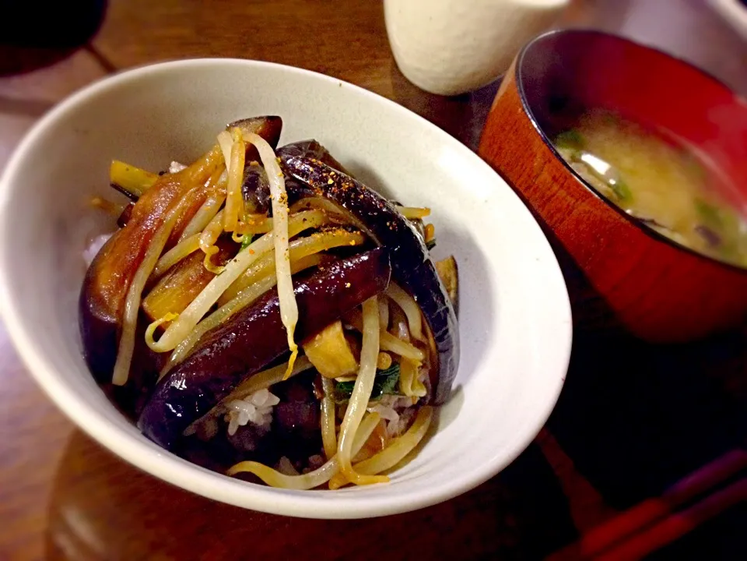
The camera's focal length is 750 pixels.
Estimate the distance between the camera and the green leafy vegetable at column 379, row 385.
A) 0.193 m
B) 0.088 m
A)
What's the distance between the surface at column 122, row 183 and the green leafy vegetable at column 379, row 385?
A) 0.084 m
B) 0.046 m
A)
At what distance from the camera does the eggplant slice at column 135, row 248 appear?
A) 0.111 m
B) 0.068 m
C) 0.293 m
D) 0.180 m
D)
